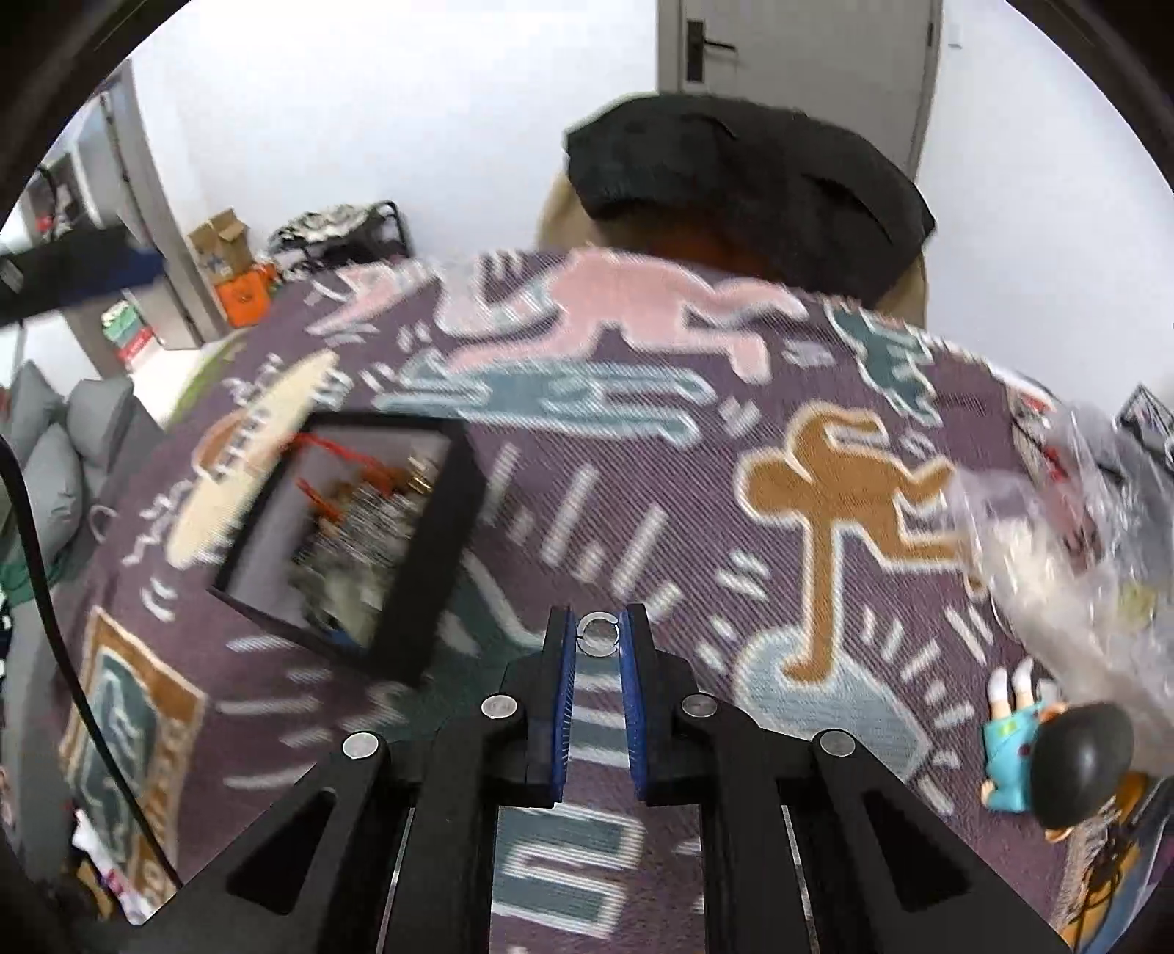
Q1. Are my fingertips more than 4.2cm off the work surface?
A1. yes

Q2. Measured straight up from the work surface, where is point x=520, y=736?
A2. 11.4cm

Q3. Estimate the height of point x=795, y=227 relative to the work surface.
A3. 2.3cm

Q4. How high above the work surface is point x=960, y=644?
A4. 0.0cm

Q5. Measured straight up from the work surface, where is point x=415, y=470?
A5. 2.0cm

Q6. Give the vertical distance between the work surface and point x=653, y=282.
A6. 1.7cm

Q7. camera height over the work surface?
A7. 20.0cm

